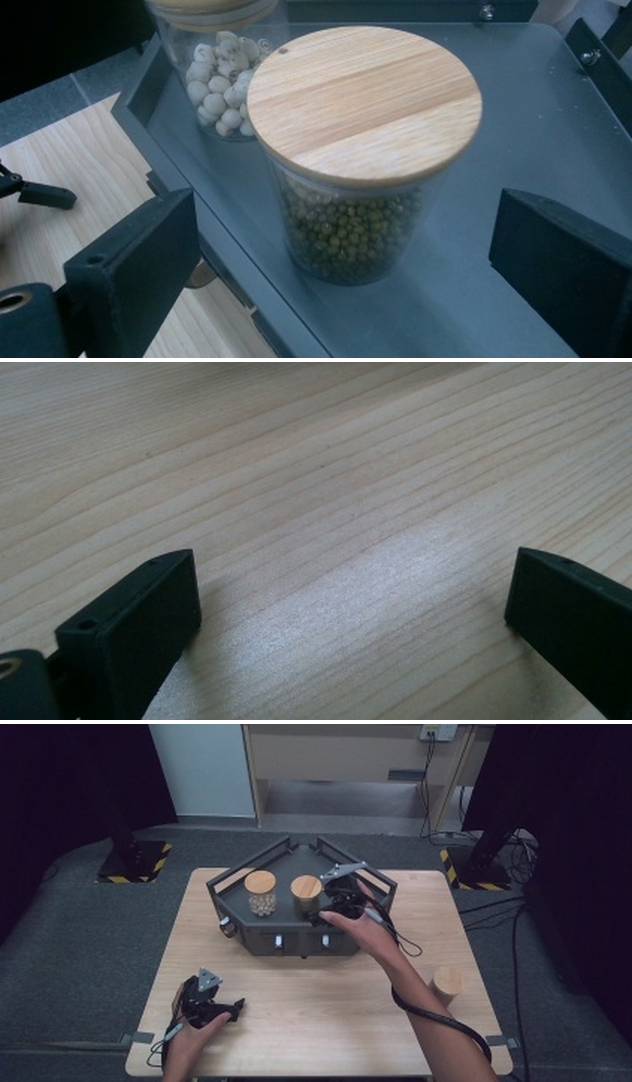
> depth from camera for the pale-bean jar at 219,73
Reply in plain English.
16.3cm.
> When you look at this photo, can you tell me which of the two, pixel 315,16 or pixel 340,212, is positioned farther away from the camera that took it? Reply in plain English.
Looks like pixel 315,16.
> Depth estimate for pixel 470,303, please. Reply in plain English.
Pixel 470,303 sits about 13.7cm away.
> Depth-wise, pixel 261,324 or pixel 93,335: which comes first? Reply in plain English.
It looks like pixel 93,335 is nearer.
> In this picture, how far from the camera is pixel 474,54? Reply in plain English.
Pixel 474,54 sits about 22.8cm away.
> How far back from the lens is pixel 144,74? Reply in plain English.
The depth is 20.4cm.
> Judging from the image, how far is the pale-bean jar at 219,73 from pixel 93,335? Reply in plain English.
About 13.2cm.
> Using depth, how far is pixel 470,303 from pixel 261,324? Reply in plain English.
Estimated: 9.0cm.
